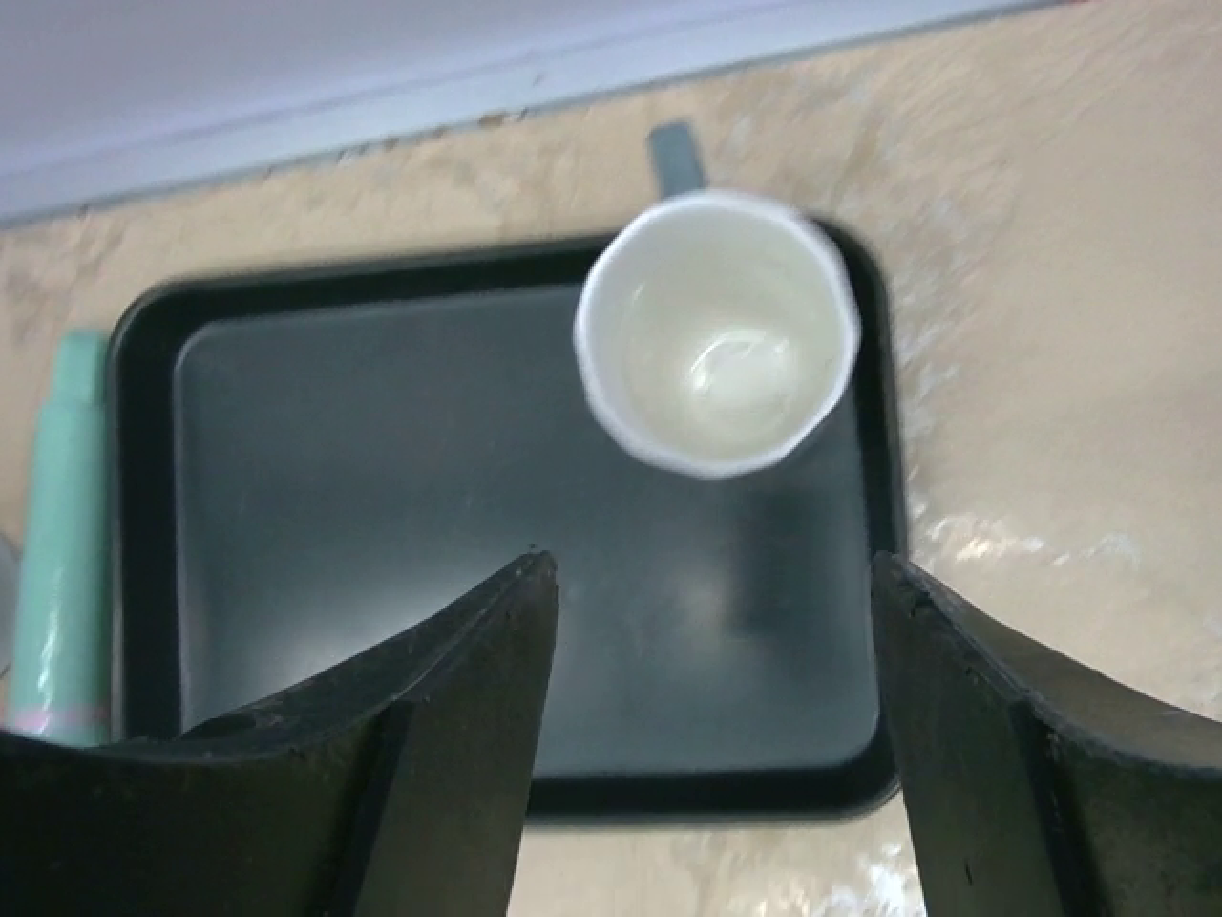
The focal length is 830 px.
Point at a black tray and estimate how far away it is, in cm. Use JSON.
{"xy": [361, 444], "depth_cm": 37.2}
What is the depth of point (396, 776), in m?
0.077
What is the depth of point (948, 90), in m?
0.352
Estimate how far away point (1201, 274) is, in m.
0.336
